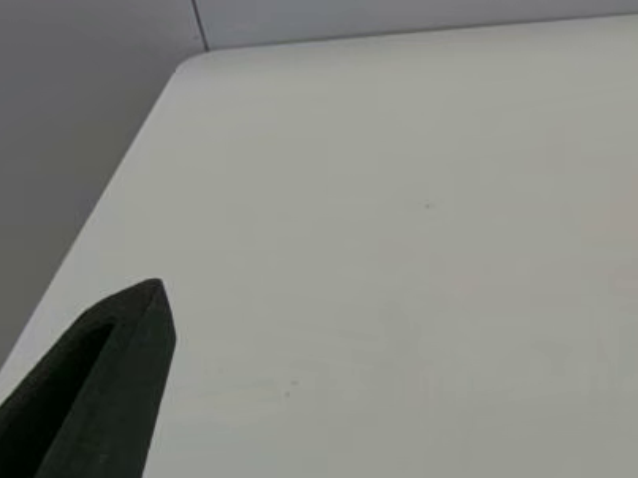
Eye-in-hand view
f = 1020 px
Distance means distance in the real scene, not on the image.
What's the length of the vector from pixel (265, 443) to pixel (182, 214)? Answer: 19.7 centimetres
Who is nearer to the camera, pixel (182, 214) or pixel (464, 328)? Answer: pixel (464, 328)
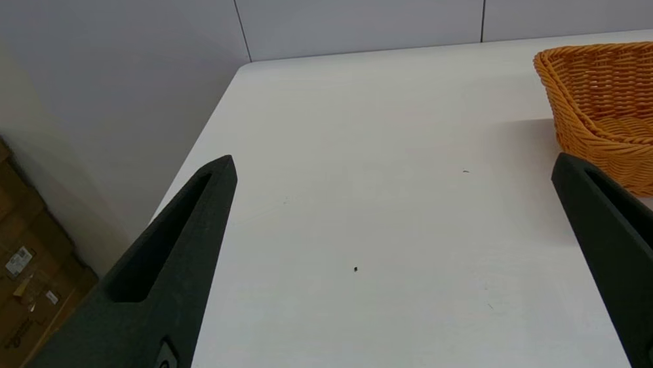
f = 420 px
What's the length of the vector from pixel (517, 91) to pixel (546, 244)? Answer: 27.7 centimetres
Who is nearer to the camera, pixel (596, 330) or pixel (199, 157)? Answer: pixel (596, 330)
